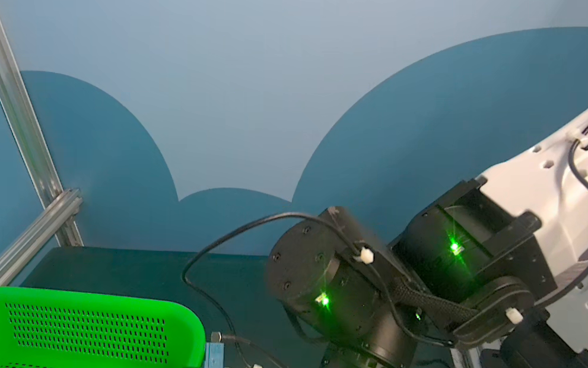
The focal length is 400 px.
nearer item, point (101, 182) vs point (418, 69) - Point (418, 69)
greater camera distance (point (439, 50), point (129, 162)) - Point (129, 162)
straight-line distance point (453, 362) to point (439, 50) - 39.0 cm
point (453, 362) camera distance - 54.3 cm
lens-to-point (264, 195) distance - 71.3 cm
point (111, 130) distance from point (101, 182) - 11.0 cm
